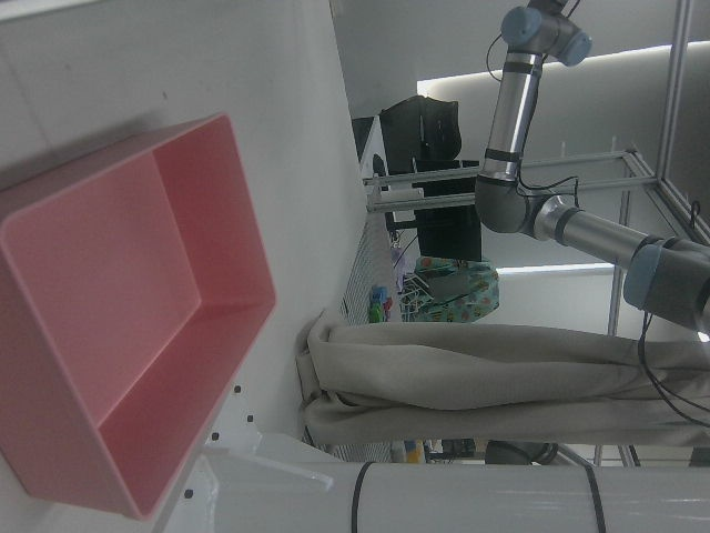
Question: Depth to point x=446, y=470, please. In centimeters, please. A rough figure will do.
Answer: 61 cm or so.

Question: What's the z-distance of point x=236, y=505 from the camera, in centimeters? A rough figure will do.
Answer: The camera is 62 cm from point x=236, y=505.

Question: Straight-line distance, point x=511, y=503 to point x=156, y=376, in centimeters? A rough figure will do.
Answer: Around 40 cm, point to point.

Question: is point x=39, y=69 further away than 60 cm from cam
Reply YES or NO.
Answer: NO.

